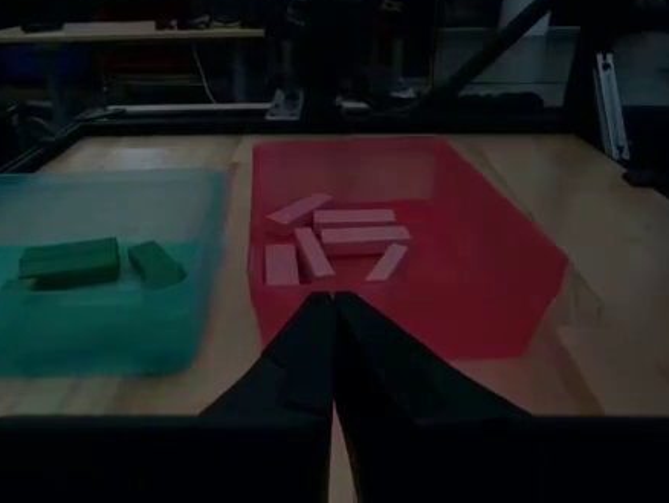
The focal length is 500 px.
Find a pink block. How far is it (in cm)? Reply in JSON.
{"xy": [345, 242], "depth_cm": 42.2}
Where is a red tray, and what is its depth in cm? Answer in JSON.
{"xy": [468, 294], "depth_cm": 28.5}
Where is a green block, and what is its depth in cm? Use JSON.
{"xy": [156, 266], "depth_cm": 39.2}
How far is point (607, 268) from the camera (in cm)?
39.9
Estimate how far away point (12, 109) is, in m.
2.277
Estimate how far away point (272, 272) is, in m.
0.382
